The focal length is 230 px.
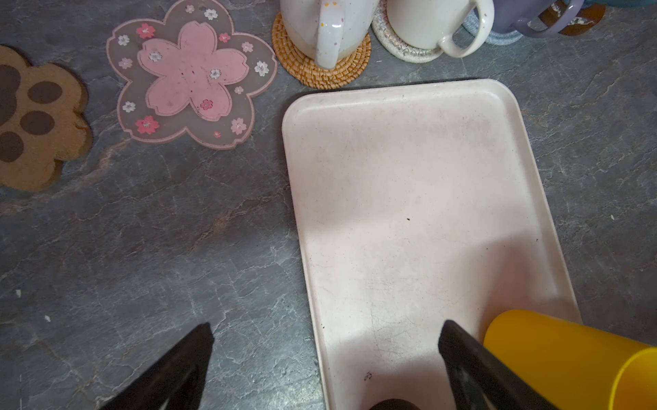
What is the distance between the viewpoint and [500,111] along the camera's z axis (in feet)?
0.895

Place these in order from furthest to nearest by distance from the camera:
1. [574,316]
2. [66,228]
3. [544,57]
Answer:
[544,57], [574,316], [66,228]

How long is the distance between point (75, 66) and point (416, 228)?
35.4 centimetres

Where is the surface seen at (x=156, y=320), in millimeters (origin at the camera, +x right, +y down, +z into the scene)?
(-142, 92, 194)

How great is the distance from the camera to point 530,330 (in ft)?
0.623

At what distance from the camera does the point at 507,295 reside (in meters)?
0.241

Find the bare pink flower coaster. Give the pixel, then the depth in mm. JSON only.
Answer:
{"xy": [192, 71], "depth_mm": 226}

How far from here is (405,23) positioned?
241 mm

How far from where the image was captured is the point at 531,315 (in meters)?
0.207

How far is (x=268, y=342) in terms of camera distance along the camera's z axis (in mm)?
204

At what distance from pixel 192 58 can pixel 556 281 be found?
0.436m

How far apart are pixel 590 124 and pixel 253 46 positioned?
0.421 metres

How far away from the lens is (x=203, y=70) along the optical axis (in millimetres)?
228

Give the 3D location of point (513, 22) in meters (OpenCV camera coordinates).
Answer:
(0.216, -0.195, 0.266)

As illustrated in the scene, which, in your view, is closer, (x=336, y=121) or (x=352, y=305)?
(x=352, y=305)

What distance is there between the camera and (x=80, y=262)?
191 millimetres

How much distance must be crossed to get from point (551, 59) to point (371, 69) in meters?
0.250
